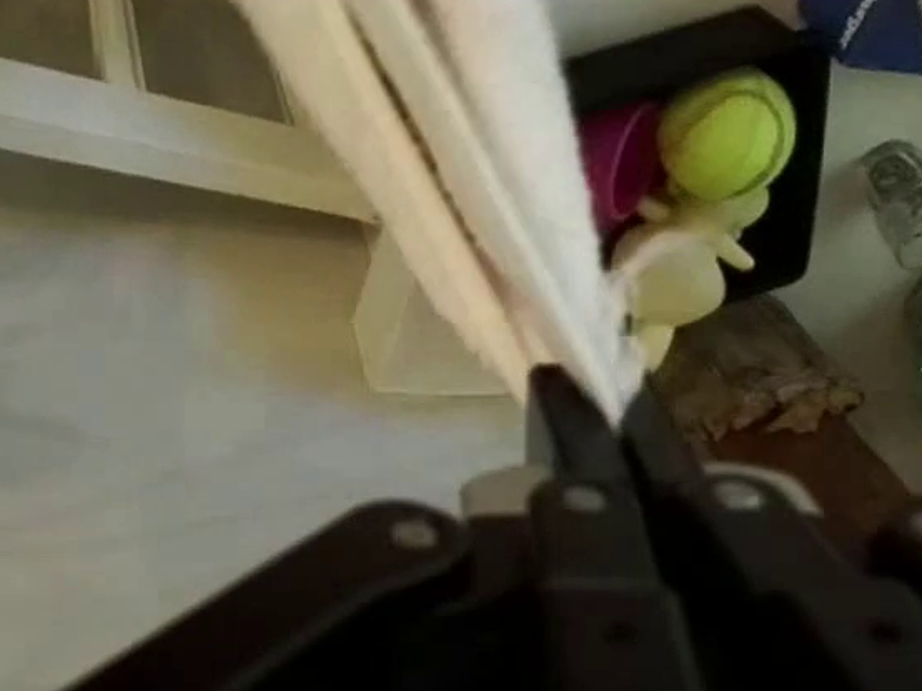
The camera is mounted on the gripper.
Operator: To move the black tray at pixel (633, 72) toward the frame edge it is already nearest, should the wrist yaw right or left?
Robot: left
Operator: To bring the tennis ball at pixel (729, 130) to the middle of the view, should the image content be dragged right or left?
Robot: left
